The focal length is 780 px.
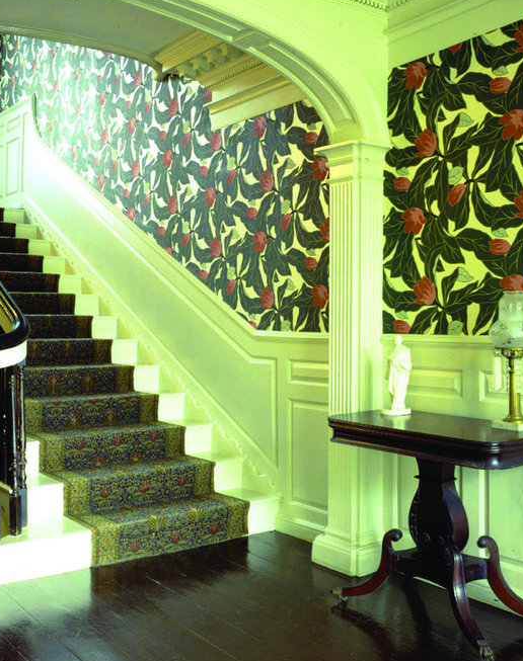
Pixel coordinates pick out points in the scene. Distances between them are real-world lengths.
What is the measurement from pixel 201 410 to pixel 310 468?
3.56 feet

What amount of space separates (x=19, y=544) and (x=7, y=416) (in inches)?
23.9

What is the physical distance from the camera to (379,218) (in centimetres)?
396

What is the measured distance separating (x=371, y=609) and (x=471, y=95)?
7.63 ft

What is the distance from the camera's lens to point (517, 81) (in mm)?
3376

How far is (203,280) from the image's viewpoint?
5223 mm

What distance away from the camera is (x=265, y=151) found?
15.4 feet

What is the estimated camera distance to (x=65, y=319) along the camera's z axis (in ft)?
19.5

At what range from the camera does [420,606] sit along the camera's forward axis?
138 inches

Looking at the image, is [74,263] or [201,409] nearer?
[201,409]

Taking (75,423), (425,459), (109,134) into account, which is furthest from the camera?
(109,134)

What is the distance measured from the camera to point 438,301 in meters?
3.74

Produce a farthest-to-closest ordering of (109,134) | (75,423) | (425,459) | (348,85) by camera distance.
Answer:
(109,134), (75,423), (348,85), (425,459)

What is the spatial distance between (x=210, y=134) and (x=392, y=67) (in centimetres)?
155

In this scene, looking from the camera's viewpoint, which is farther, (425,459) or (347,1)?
(347,1)

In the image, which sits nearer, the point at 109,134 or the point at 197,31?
the point at 197,31

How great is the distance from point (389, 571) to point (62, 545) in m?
1.58

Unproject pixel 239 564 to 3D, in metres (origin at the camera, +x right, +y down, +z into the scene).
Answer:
(-0.11, 1.18, 4.02)

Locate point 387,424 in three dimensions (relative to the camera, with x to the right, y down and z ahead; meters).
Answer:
(0.53, 0.39, 3.34)

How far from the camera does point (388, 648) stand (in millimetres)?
3046

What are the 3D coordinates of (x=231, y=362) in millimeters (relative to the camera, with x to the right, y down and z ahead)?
(-193, 205, 5002)

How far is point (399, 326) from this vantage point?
3.94 m

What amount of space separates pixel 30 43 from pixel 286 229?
4743 millimetres
